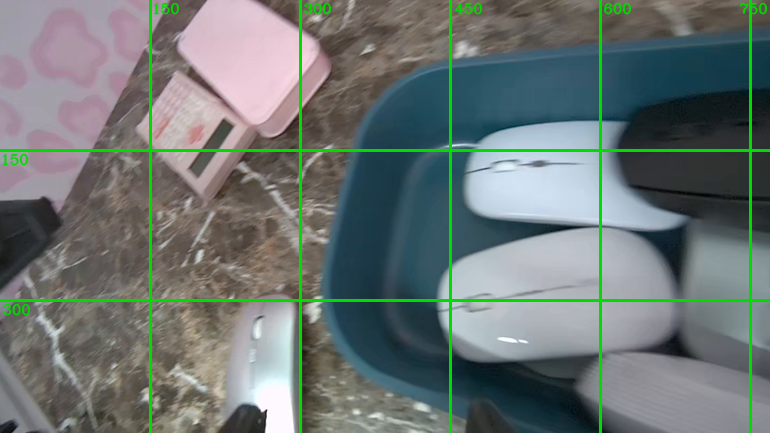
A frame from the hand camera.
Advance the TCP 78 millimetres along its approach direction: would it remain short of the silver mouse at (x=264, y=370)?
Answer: yep
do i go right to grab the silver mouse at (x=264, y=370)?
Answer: nope
